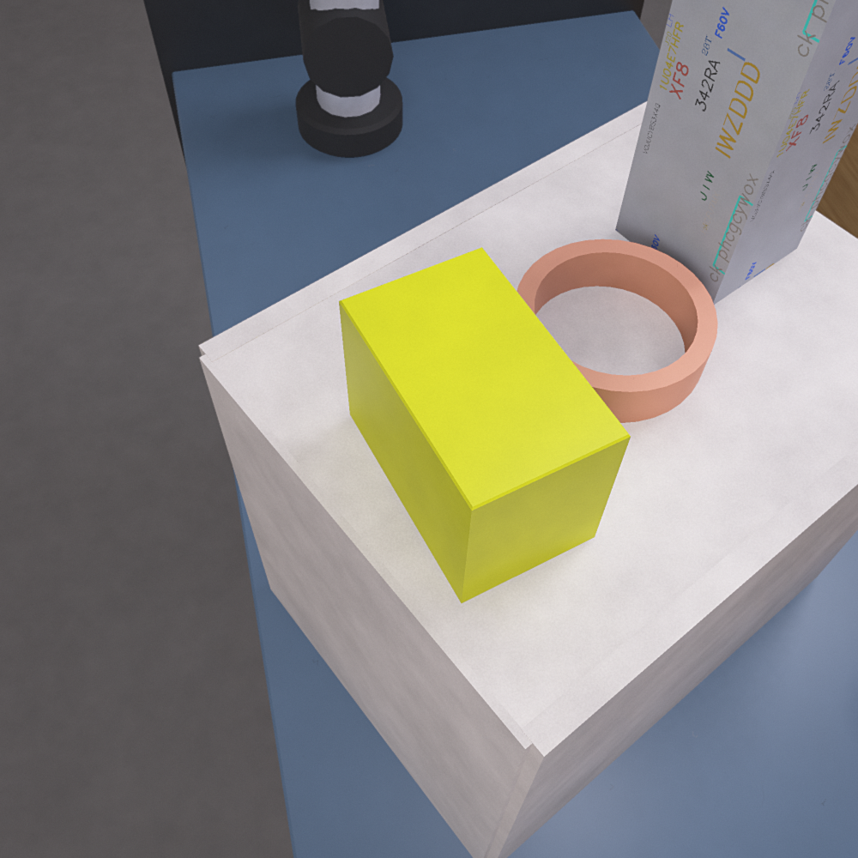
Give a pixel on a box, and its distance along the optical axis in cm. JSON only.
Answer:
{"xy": [478, 420], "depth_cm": 32.0}

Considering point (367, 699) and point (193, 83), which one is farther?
point (193, 83)

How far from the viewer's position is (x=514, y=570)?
1.196ft

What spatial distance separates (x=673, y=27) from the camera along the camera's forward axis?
0.386 metres

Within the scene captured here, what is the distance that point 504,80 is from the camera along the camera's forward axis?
3.268 ft

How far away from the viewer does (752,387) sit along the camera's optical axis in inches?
16.86

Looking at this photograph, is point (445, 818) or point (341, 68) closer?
point (445, 818)

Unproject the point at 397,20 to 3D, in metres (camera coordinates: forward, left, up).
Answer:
(1.011, 0.035, 0.456)

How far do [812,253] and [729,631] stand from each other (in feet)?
0.675

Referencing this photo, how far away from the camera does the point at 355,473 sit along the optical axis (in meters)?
0.398

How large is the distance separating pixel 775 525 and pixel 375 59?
624 millimetres

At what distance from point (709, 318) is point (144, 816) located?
1143 millimetres

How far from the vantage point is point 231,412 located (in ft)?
1.443

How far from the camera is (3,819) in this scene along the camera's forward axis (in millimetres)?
1245

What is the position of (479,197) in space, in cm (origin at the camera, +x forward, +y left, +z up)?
(49.9, -2.8, 12.7)

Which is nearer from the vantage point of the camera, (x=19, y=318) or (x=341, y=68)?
(x=341, y=68)

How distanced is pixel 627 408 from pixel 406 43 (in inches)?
30.24

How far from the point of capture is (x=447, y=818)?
1.825 ft
